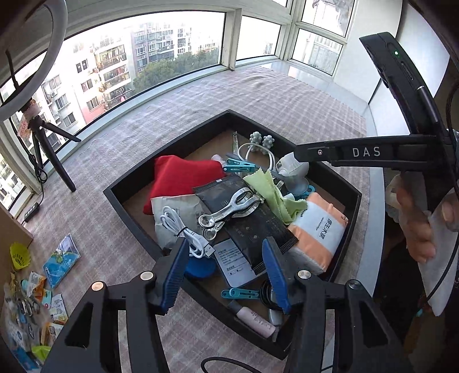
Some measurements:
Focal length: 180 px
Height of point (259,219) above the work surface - 2.2 in.
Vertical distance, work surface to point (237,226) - 2.3 in.
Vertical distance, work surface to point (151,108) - 0.0 in.
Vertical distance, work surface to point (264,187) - 2.2 in.
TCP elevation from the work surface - 5.0 in.
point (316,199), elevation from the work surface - 1.9 in.
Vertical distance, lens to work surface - 10.0 in.
